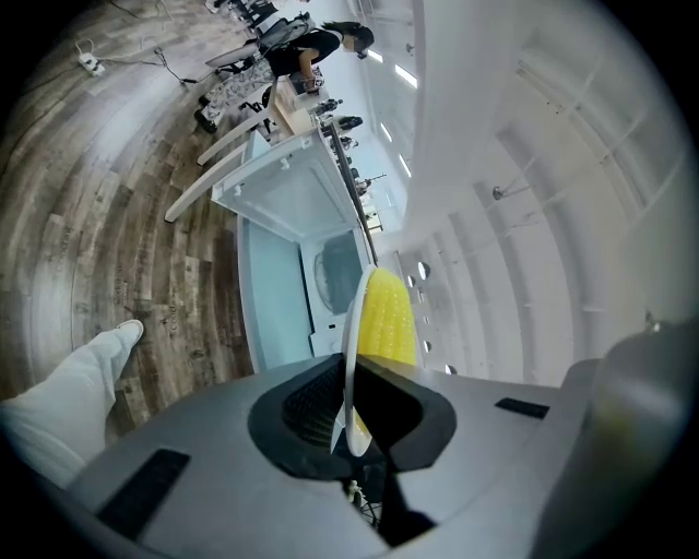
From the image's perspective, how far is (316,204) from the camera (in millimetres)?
385

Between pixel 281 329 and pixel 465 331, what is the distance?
246.82 inches

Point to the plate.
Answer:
(353,351)

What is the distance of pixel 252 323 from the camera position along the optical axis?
0.341 m

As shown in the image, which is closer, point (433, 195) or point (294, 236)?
point (294, 236)

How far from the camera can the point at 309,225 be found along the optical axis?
1.600ft

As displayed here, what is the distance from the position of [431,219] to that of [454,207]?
31.18 inches

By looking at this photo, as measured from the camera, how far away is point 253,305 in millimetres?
344

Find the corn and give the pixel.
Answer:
(387, 323)

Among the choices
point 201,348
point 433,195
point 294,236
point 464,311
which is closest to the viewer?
point 294,236

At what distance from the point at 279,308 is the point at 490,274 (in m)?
4.827

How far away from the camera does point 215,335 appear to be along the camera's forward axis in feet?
2.768

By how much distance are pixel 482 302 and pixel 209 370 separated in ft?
18.571

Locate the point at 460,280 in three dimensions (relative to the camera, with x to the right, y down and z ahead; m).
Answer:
(3.675, 0.105, 4.850)

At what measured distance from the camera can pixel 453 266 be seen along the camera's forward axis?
509.0cm

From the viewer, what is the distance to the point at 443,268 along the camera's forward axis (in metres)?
5.655

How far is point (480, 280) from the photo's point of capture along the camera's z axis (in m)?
3.932

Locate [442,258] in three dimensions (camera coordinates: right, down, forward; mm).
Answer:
(3483, -694, 5626)

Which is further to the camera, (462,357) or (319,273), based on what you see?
(462,357)
